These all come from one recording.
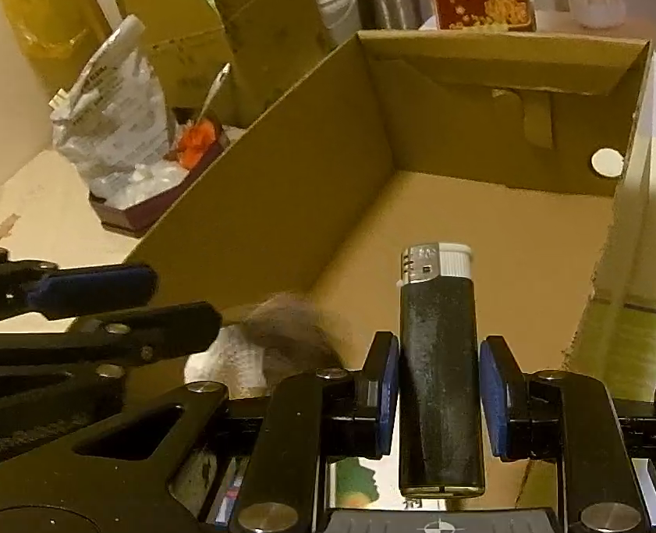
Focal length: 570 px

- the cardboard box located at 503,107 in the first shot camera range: 37.3 cm
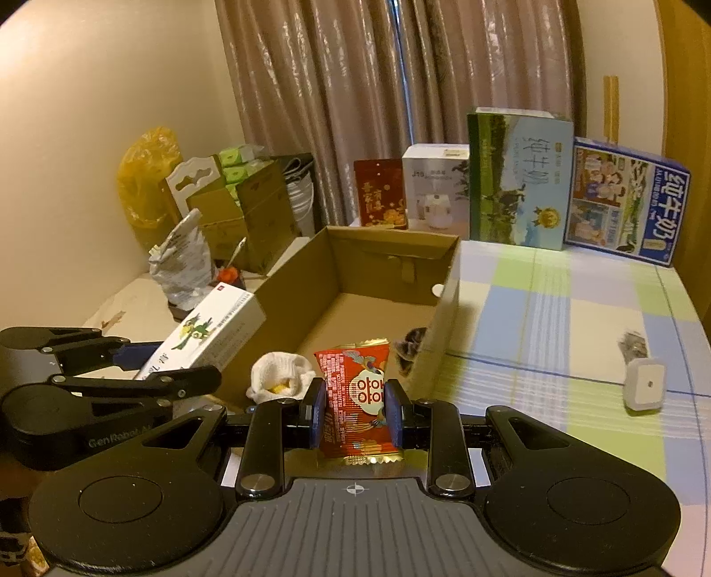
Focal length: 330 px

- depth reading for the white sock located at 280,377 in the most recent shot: 36.3 cm
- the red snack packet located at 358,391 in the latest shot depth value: 14.0 cm
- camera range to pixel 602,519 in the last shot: 3.7 cm
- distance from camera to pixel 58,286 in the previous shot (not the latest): 20.3 cm
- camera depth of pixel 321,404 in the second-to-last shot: 9.4 cm
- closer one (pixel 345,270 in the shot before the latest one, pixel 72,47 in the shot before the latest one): pixel 345,270 in the shot before the latest one
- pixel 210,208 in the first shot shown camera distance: 32.7 cm
